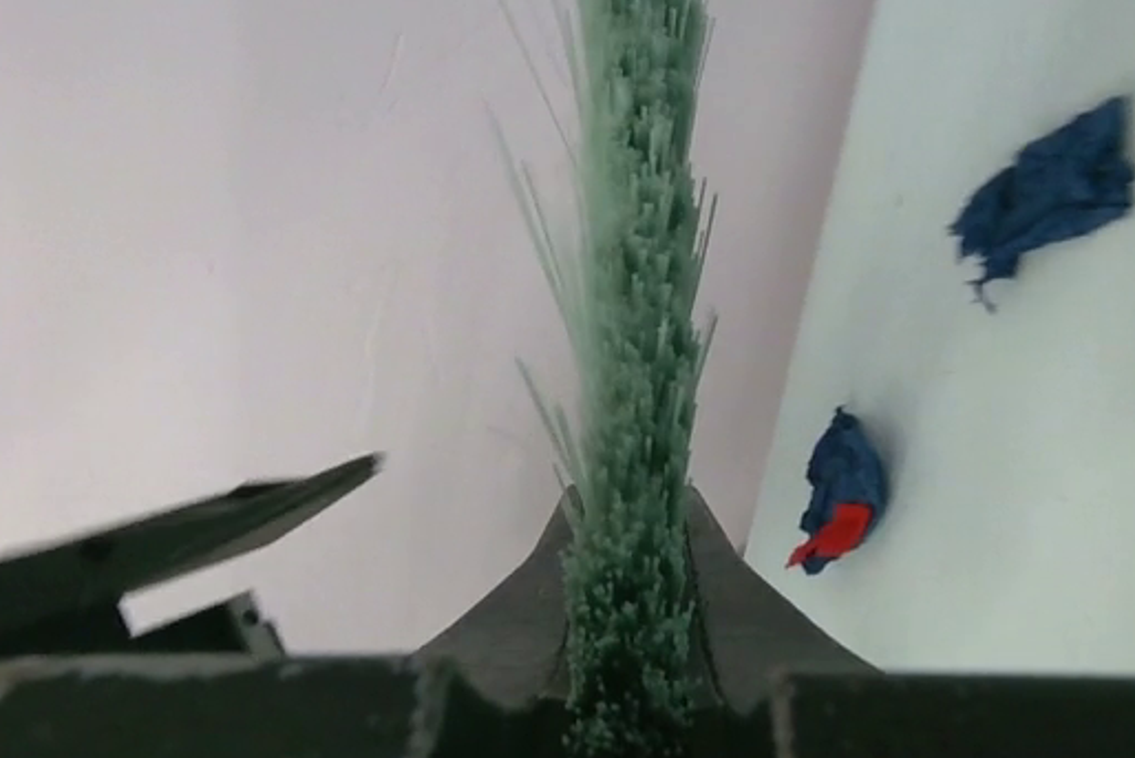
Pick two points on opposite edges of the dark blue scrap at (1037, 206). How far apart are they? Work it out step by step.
Actual span ≈ 10.2 cm
Endpoints: (965, 258), (1127, 143)
Span in pixels = sqrt((1127 - 965)^2 + (258 - 143)^2) = 199 px
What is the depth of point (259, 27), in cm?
58.8
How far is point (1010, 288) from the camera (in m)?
0.45
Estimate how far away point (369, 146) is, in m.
0.63
